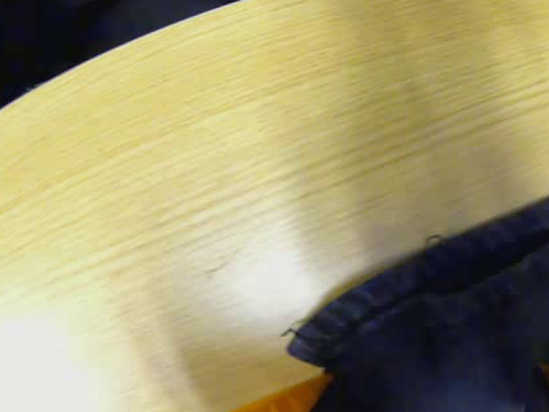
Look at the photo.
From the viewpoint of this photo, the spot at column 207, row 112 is 16 centimetres away.
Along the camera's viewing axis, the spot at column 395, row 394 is 14 centimetres out.
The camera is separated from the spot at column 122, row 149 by 16 centimetres.
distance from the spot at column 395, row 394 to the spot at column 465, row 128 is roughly 12 centimetres
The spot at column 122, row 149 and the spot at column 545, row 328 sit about 18 centimetres from each other.
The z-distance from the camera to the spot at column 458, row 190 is 14 centimetres.
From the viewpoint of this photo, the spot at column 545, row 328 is 13 centimetres away.
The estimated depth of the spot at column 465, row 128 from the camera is 14 centimetres.
